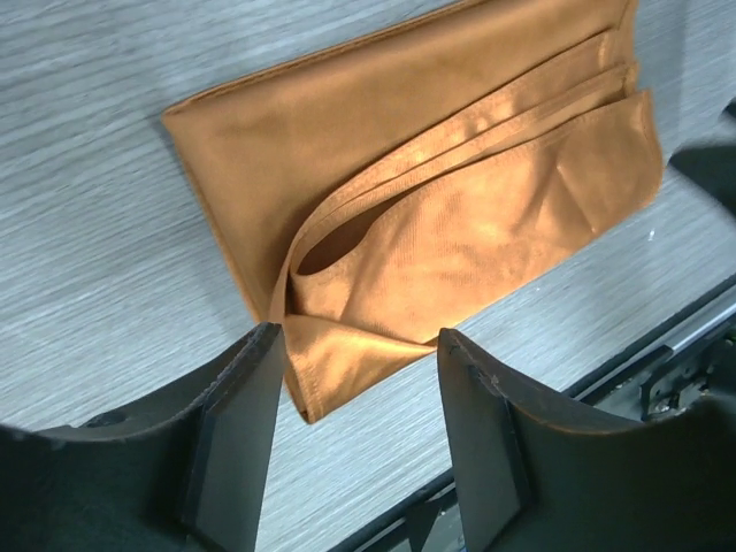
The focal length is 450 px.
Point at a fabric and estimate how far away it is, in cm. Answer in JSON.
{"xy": [389, 178], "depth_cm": 20.9}
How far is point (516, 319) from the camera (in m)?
0.295
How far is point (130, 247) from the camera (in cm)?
17.4
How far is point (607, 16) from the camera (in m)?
0.238
